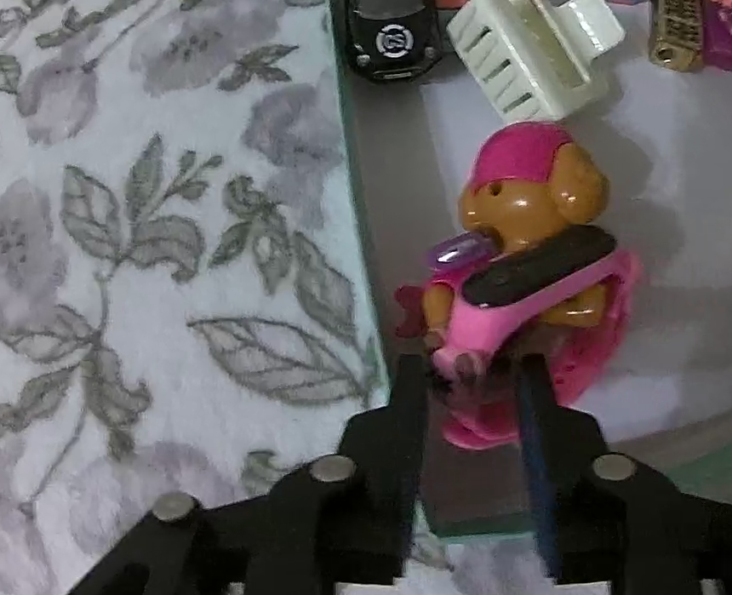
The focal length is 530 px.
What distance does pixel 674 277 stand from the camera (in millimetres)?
155

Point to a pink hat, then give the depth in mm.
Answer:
(518, 151), 134 mm

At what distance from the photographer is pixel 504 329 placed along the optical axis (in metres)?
0.116

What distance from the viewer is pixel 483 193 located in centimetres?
14.2

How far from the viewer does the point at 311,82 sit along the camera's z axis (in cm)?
19.4

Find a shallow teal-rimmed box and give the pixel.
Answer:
(360,172)

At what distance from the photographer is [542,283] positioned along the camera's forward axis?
117 mm

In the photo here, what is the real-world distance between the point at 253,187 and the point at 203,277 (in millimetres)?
37

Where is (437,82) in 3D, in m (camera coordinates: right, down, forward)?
(0.025, -0.081, 0.184)

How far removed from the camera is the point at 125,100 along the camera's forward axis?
205 millimetres

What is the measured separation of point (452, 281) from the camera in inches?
5.47

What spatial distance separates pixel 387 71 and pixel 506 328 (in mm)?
99

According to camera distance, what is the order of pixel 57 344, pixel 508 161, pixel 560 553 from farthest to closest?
pixel 57 344 → pixel 508 161 → pixel 560 553

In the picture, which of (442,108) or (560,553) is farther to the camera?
(442,108)

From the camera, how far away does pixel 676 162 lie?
6.48 inches

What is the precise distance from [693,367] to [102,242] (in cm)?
22.0

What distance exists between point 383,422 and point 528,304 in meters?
0.045

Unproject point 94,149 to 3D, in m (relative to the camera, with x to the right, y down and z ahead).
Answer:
(-0.121, -0.059, 0.200)

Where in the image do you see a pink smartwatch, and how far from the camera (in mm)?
(537, 287), 116 mm

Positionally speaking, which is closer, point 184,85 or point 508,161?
point 508,161
